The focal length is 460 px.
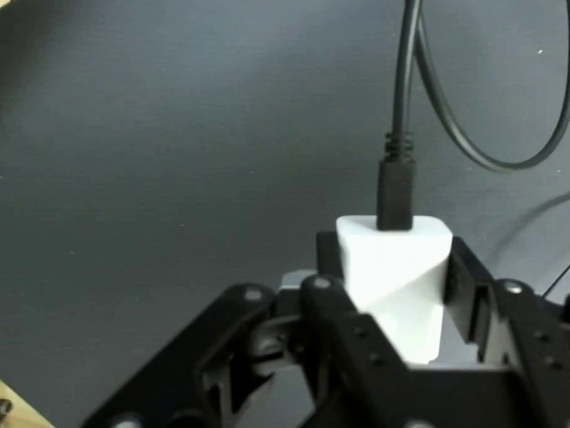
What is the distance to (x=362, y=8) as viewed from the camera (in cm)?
36.4

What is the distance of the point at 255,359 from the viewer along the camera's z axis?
0.12 meters

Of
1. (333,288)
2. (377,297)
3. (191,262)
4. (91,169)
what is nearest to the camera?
(333,288)

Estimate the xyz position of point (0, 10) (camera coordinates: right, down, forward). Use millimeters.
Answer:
(-227, -163, 381)

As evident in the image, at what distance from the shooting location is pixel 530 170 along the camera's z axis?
41.9 cm

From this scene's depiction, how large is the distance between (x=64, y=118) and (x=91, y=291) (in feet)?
0.65

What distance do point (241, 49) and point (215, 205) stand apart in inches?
5.99

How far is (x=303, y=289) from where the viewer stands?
0.408 ft

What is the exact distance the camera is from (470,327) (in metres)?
0.14

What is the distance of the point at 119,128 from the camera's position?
0.42 meters

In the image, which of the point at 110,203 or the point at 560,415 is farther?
the point at 110,203

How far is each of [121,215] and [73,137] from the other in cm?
8.7

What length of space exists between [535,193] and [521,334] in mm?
388

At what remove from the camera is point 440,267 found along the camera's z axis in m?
0.15

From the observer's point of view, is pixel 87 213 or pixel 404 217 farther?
pixel 87 213

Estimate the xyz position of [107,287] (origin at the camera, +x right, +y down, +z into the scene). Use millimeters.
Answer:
(-195, 81, 519)

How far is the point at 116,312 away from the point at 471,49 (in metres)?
0.46

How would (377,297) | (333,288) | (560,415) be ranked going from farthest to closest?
(377,297) → (333,288) → (560,415)

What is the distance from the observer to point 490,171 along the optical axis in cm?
42.1

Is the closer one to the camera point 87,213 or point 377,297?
point 377,297

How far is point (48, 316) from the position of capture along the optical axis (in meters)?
0.54

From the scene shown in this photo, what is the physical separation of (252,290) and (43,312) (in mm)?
506

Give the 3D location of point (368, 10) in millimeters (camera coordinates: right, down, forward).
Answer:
(67, -162, 365)
